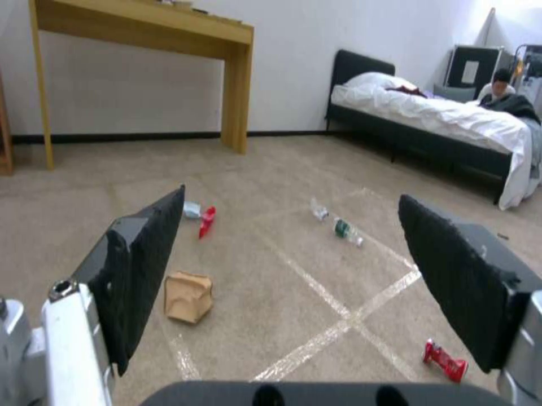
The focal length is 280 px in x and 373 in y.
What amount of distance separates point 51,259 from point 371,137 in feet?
12.725

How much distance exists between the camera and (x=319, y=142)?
3251 millimetres

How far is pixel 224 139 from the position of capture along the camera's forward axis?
101.58 inches

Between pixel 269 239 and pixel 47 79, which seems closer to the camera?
pixel 269 239

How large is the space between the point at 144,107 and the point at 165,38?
0.449 meters

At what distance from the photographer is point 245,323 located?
887mm

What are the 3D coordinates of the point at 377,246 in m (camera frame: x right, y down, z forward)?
(0.554, 0.171, 1.434)

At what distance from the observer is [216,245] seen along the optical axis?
1229 mm

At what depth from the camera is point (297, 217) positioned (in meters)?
1.571

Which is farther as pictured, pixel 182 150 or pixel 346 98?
pixel 346 98

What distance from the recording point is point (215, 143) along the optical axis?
8.353 ft

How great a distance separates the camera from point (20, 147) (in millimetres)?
1792

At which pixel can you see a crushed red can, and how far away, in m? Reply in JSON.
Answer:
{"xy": [445, 361], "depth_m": 0.830}

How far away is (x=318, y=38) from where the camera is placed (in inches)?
125.42

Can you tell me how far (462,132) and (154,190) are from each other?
2538 mm

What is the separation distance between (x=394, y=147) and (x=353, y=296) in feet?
8.623

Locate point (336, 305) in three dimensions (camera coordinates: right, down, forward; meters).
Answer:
(0.243, 0.286, 1.024)
